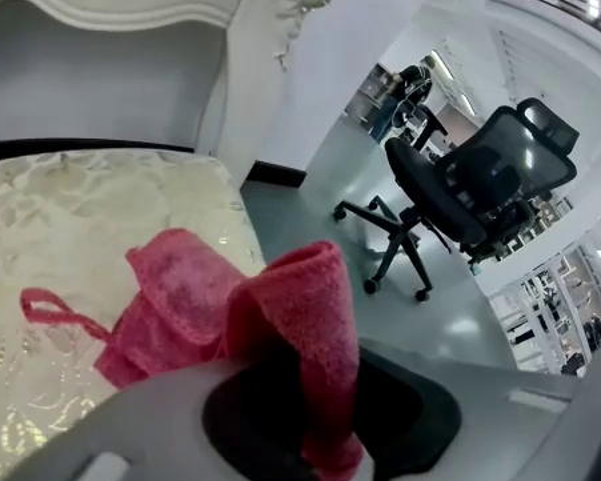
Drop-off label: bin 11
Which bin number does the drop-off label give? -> The label gives bin 11.
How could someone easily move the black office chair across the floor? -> Roll it on its wheels
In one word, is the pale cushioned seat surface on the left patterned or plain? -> Patterned
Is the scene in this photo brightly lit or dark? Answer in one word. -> Bright
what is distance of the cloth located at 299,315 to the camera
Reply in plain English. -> Somewhere near 71 mm.
